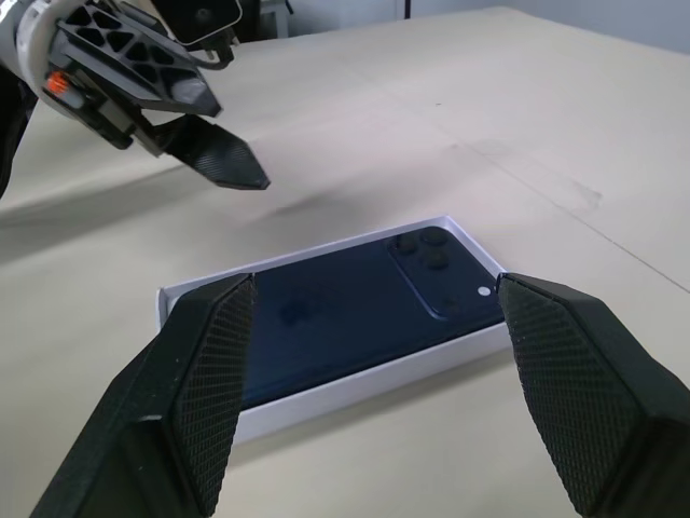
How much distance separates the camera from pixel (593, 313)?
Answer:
approximately 0.073 meters
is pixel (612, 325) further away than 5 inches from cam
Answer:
no
